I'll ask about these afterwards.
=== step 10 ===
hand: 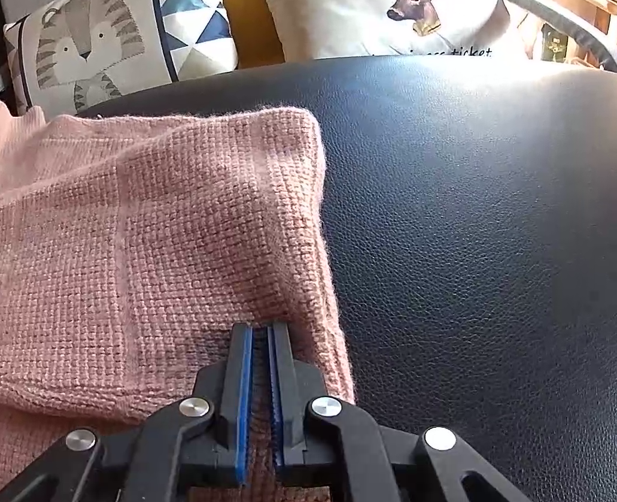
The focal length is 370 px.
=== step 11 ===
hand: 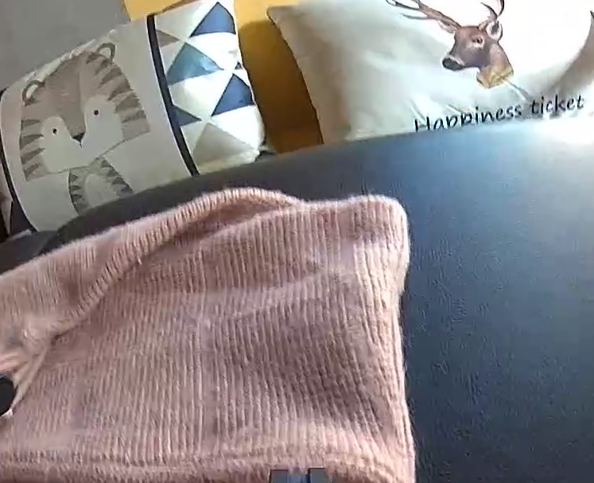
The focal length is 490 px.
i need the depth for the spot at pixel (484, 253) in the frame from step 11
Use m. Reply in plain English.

Close to 0.227 m.

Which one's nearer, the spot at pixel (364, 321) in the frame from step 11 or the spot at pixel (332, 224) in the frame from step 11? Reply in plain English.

The spot at pixel (364, 321) in the frame from step 11, it seems.

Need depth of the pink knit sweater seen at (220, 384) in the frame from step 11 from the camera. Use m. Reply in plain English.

That's 0.175 m.

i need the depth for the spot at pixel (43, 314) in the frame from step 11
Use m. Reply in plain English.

The camera is 0.221 m from the spot at pixel (43, 314) in the frame from step 11.

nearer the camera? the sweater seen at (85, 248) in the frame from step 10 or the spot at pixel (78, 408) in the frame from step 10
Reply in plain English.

The spot at pixel (78, 408) in the frame from step 10, it seems.

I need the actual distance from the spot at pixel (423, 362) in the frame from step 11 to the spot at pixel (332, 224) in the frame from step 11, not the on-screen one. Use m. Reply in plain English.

About 0.076 m.

